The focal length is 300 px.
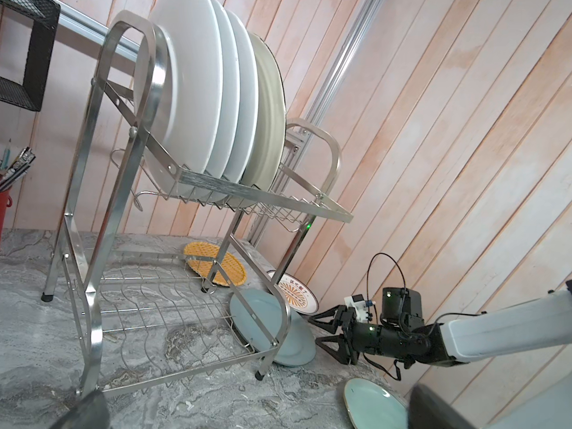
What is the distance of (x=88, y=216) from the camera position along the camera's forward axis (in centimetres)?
66.1

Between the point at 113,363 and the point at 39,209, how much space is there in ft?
1.212

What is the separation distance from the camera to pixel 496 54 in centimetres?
79.7

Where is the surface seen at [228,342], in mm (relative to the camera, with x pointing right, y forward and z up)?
(-117, 588, -241)

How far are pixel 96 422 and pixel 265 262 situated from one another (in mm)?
933

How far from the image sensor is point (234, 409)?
1.527 feet

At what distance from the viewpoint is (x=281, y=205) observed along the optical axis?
1.113 ft

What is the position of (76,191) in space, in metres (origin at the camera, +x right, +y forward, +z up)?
(-0.305, 0.415, 0.032)

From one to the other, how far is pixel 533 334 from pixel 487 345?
0.061 meters

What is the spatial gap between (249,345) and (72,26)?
612mm

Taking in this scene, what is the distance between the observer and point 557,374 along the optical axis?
0.673m

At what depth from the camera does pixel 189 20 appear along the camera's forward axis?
266mm

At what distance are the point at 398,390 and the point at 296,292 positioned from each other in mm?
358

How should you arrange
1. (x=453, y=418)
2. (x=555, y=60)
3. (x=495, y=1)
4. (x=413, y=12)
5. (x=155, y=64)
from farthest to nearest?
(x=413, y=12)
(x=495, y=1)
(x=555, y=60)
(x=155, y=64)
(x=453, y=418)

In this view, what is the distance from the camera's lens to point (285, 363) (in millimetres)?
615

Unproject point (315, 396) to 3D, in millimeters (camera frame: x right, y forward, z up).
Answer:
(56, 590, -338)

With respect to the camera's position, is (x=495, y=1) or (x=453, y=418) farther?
(x=495, y=1)

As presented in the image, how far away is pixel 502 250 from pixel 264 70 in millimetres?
707

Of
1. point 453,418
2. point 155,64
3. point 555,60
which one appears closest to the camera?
point 453,418

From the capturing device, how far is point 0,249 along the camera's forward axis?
47.9cm

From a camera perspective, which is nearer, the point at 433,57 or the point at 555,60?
the point at 555,60

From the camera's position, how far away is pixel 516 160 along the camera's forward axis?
2.469ft

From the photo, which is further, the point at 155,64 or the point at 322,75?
the point at 322,75
